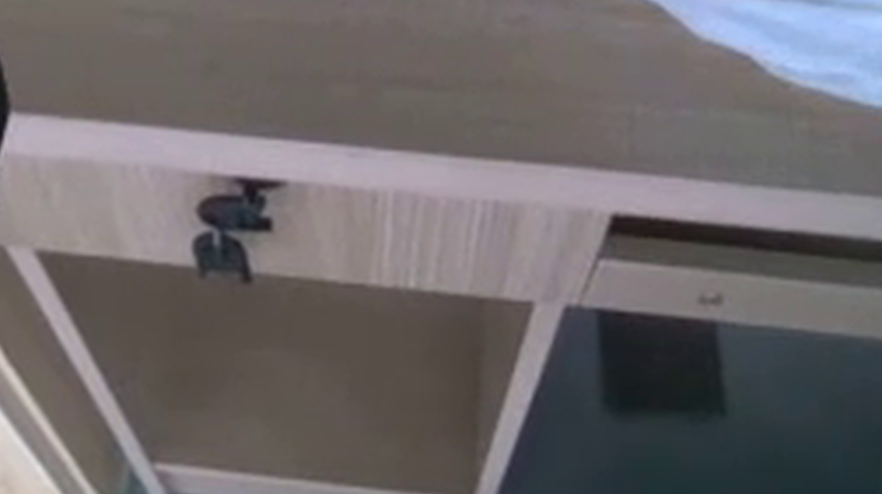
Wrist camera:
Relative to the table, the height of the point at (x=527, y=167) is 0.0 in.
